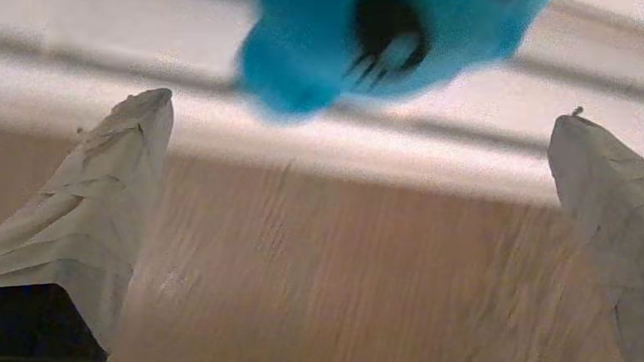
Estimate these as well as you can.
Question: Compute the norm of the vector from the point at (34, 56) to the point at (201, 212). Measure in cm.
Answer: roughly 14.9 centimetres

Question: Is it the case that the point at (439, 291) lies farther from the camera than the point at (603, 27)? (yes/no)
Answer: yes

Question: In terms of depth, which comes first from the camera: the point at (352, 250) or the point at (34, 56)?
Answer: the point at (34, 56)

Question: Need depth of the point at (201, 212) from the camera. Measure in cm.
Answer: roughly 33.9 centimetres

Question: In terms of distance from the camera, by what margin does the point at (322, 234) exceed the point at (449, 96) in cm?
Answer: roughly 9.8 centimetres

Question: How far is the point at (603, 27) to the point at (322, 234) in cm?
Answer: roughly 21.3 centimetres

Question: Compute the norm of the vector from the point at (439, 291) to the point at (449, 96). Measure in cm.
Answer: roughly 20.3 centimetres

